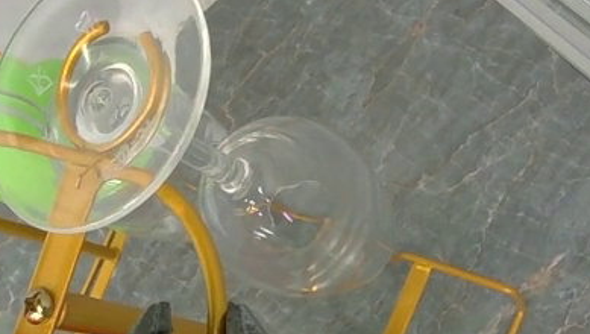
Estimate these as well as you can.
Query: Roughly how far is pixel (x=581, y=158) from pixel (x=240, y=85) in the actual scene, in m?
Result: 0.271
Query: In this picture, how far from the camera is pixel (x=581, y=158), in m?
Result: 0.449
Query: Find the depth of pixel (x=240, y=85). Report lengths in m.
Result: 0.577
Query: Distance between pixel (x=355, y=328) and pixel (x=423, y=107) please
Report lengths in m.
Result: 0.170
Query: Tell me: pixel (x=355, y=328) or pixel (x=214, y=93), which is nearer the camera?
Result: pixel (x=355, y=328)
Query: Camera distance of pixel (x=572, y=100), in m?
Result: 0.465
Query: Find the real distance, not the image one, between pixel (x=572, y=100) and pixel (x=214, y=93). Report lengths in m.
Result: 0.280
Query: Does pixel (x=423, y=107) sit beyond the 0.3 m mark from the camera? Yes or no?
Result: Yes
